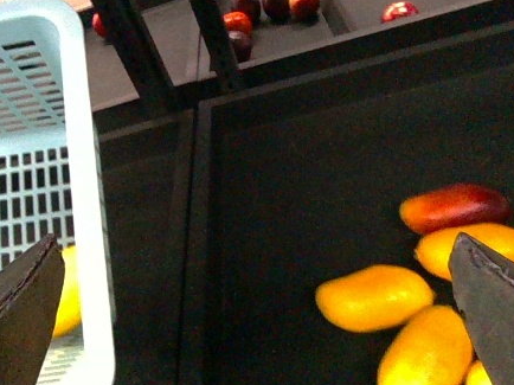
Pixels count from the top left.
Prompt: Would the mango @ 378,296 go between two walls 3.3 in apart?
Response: yes

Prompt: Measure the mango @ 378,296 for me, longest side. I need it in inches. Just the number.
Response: 4.4

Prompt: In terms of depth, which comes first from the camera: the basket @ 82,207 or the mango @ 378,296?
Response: basket

